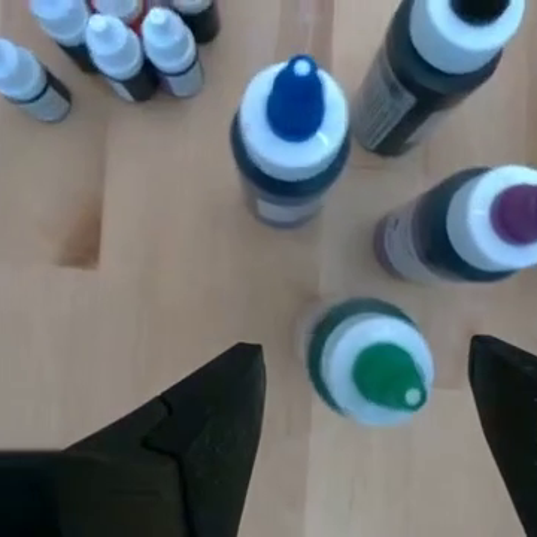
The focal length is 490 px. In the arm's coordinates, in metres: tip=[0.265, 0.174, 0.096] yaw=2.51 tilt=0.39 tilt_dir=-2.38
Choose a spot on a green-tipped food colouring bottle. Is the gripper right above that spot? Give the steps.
Green-tipped food colouring bottle: pixel (366, 343)
Going straight down, the gripper lands at: (368, 353)
Error right in the picture: about 0.000 m
Error up in the picture: about 0.001 m
Picture right, in the arm's axes = (cos(yaw), sin(yaw)) = (cos(2.51), sin(2.51)) = (-0.807, 0.590)
Picture up, in the arm's axes = (-sin(yaw), cos(yaw)) = (-0.590, -0.807)
Move = error right * picture right + error up * picture up = 0.000 * (-0.807, 0.590) + 0.001 * (-0.590, -0.807) = (-0.001, -0.001) m
New position = tip + move = (0.265, 0.174) + (-0.001, -0.001) = (0.264, 0.173) m
Length of the move = sqrt((-0.001)^2 + (-0.001)^2) = 0.001 m
Lined up (within 0.02 m)? 0.001 < 0.02, so yes
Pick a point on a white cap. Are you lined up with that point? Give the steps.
White cap: pixel (8, 64)
Going straight down, the gripper lands at: (368, 353)
Error right in the picture: about -0.114 m
Error up in the picture: about 0.089 m
Picture right, in the arm's axes = (cos(yaw), sin(yaw)) = (cos(2.51), sin(2.51)) = (-0.807, 0.590)
Picture up, in the arm's axes = (-sin(yaw), cos(yaw)) = (-0.590, -0.807)
Move = error right * picture right + error up * picture up = -0.114 * (-0.807, 0.590) + 0.089 * (-0.590, -0.807) = (0.039, -0.139) m
New position = tip + move = (0.265, 0.174) + (0.039, -0.139) = (0.304, 0.035) m
Length of the move = sqrt(0.039^2 + (-0.139)^2) = 0.144 m
Lined up (within 0.02 m)? 0.144 >= 0.02, so no
